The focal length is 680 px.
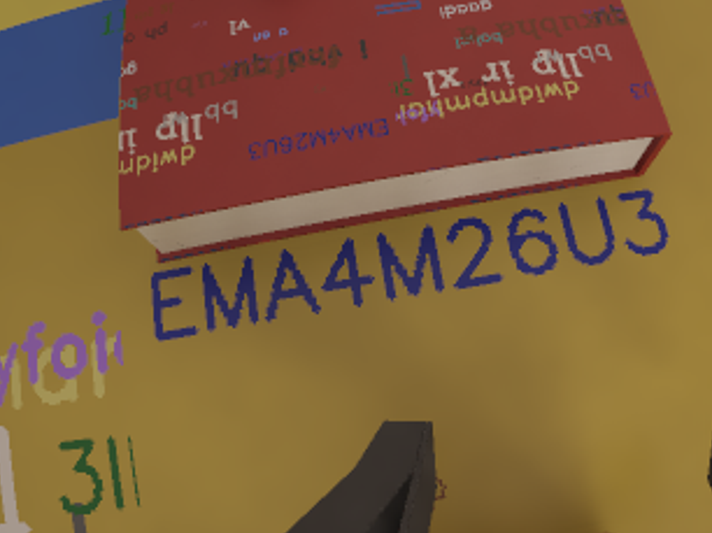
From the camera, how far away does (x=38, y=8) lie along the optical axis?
0.635 feet

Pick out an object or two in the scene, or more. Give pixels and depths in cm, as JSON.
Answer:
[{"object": "book", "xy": [378, 8], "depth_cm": 15.1}]

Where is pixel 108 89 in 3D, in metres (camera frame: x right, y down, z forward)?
(-0.071, -0.048, 0.180)

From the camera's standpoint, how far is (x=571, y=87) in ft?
0.462

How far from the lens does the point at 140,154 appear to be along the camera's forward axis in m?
0.145

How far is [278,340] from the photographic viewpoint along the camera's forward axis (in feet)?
0.508

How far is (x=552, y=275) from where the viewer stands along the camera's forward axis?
153mm

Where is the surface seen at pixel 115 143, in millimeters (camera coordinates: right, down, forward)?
(-66, -32, 175)

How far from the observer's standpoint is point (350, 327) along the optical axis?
15.4 centimetres

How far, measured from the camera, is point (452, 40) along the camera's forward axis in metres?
0.147

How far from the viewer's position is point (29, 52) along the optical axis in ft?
0.617
